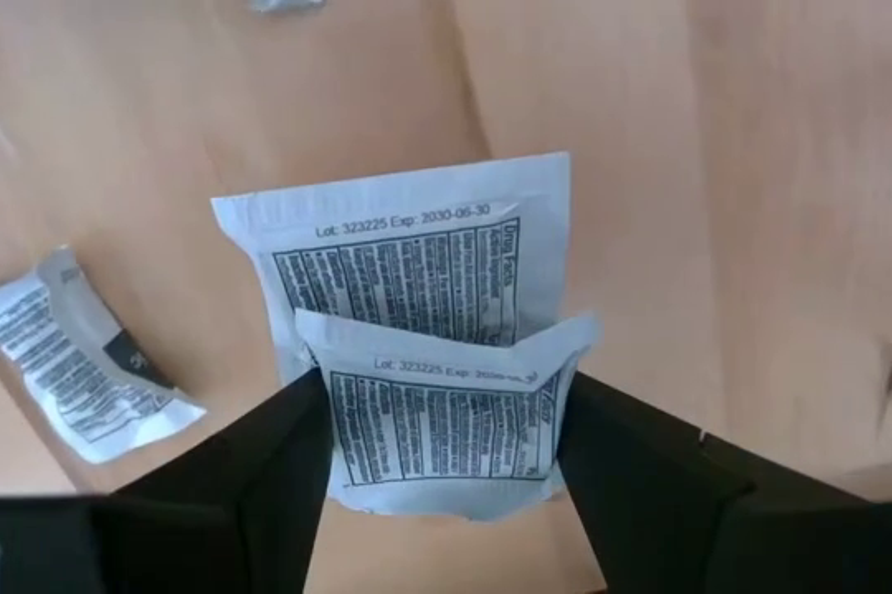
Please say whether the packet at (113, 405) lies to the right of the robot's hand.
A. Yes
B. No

B

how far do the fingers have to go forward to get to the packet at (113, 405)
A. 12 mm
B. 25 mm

B

